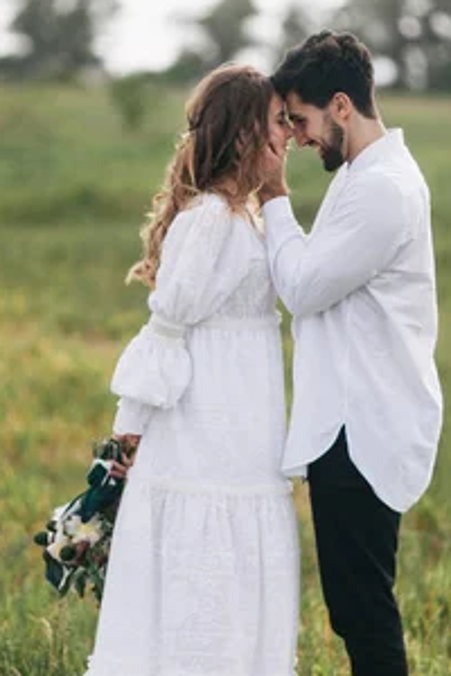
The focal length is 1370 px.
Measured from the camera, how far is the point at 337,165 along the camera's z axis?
4.28 meters

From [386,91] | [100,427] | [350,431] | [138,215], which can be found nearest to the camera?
[350,431]

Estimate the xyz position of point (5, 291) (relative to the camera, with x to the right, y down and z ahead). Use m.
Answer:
(-2.46, -0.52, 15.34)

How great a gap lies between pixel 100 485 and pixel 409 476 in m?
1.00

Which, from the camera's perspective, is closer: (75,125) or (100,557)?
(100,557)

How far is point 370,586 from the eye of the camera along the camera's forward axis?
419 centimetres

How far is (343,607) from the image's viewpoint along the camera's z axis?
4209 mm

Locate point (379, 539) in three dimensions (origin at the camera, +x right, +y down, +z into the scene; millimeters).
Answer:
(470, 613, 4200)

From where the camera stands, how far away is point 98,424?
9.97m

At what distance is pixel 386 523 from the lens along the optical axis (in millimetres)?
4214

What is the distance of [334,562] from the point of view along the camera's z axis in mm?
4196

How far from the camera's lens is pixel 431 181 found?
2331 centimetres

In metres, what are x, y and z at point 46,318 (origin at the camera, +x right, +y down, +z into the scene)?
(-1.81, -0.19, 13.84)

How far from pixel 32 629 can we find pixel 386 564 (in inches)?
77.1

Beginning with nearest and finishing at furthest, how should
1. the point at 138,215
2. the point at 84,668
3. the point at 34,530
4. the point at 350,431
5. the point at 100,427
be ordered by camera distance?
the point at 350,431 → the point at 84,668 → the point at 34,530 → the point at 100,427 → the point at 138,215

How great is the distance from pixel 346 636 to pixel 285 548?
33cm

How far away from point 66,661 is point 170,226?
75.1 inches

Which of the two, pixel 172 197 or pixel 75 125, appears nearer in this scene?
pixel 172 197

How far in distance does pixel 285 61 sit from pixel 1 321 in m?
9.88

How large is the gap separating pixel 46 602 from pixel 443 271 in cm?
1086

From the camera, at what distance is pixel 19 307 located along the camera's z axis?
1430 cm

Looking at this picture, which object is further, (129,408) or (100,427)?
(100,427)

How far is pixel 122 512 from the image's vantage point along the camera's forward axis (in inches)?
173
